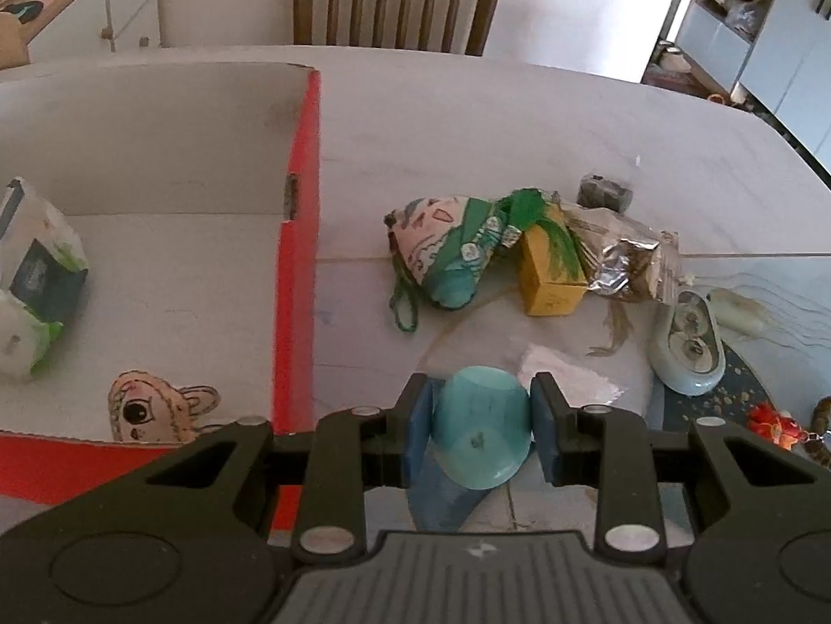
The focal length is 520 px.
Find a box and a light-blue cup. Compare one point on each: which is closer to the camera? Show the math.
Box: at (549, 292), depth ≈ 29.6 cm
Light-blue cup: at (479, 418), depth ≈ 13.7 cm
Comparison: 13.7 < 29.6
Closer to the camera: light-blue cup
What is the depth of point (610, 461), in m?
0.08
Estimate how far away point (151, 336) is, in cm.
24.1
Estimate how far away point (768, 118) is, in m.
2.25
